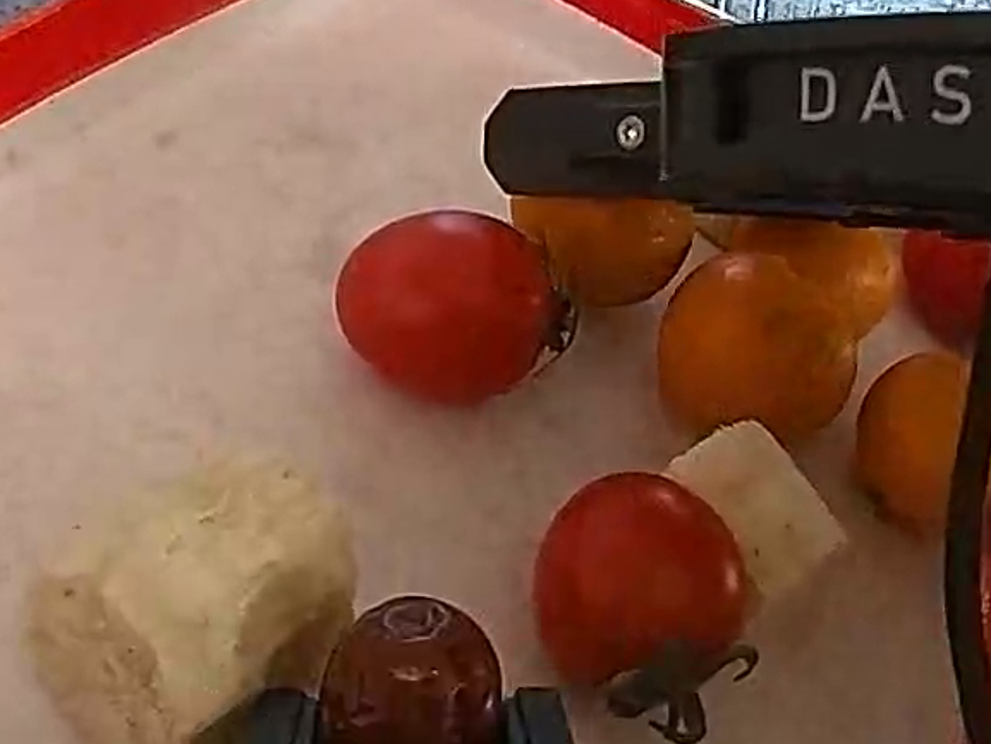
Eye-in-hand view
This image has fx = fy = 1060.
[request] To have a horizontal scan of the image reach the pale fruit chunk at (182, 602) only after the red tomato at (639, 576), should it begin at the right or left edge?
[reply] right
[request] If this image were rotated 180 degrees, on which side of the red tomato at (639, 576) would the pale fruit chunk at (182, 602) be, right or left?
[reply] right
